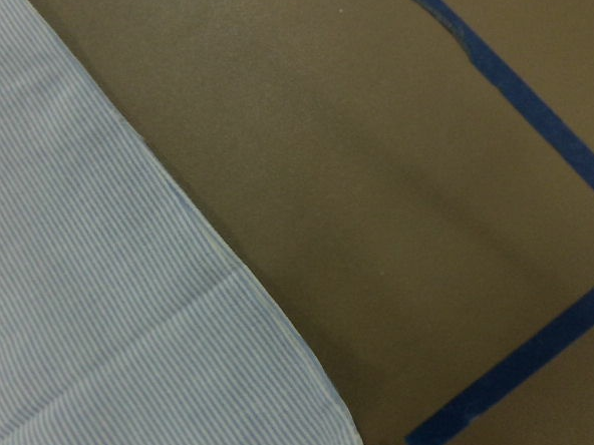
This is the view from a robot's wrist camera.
1. What's the range from the camera to the surface at [311, 209]? Answer in centimetres.
about 18.9 cm
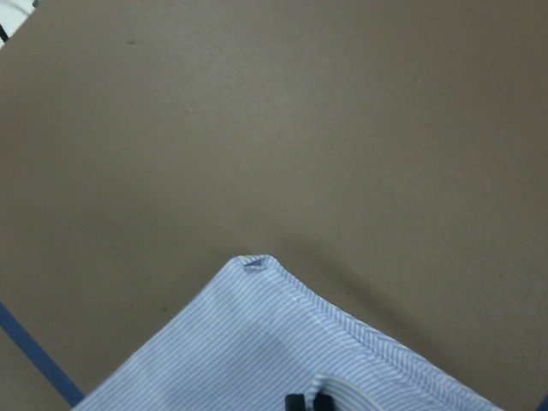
2. What's the range from the camera to the surface at [183, 216]? Answer in centimetres.
about 24.4 cm
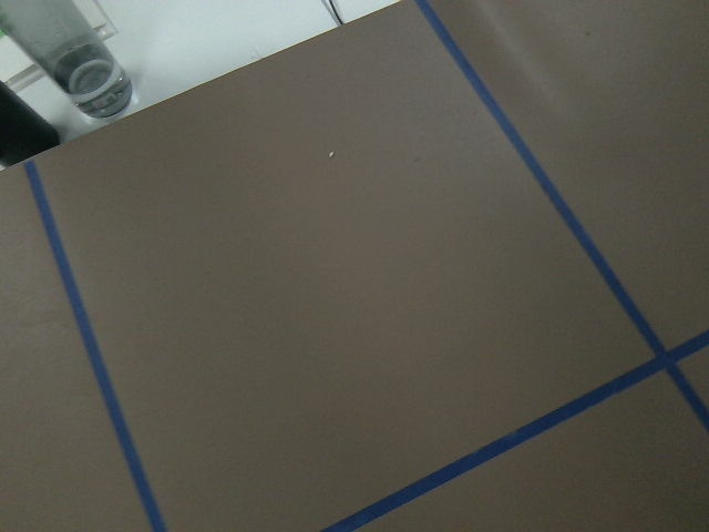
3. What's the range from the camera to the surface at [525, 268]? Answer in centimetres.
about 40.9 cm
